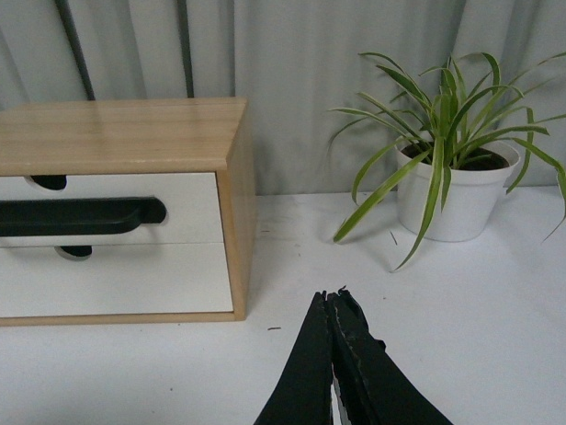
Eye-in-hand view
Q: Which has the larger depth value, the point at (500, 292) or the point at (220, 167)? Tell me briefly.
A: The point at (500, 292).
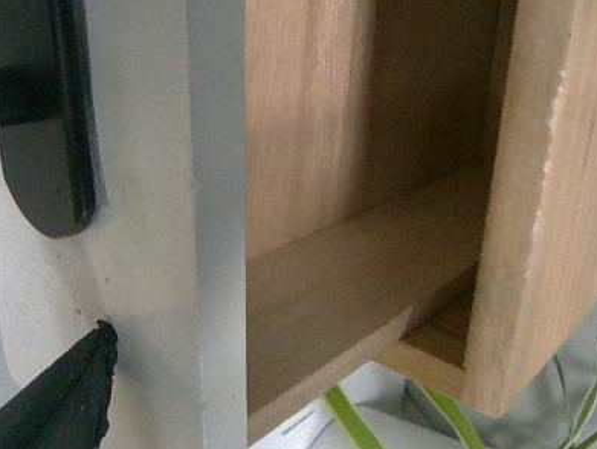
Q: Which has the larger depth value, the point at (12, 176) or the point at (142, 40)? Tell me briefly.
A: The point at (12, 176).
